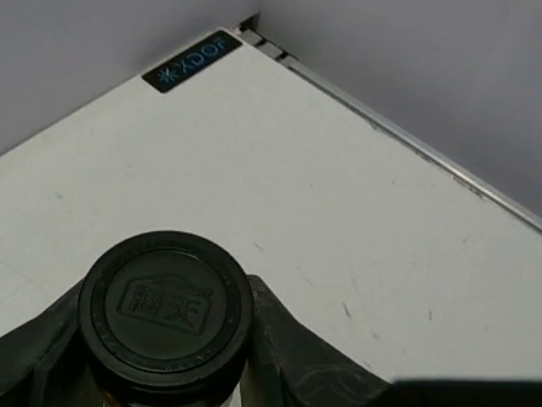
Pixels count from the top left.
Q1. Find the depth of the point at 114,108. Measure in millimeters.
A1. Estimated at 508mm.

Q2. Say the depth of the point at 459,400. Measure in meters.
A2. 0.034m or so.

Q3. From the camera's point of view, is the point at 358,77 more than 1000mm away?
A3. no

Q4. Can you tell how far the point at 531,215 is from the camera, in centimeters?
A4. Roughly 50.9cm from the viewpoint.

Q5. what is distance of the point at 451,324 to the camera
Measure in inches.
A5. I'd say 16.7in.

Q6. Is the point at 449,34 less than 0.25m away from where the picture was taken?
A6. no

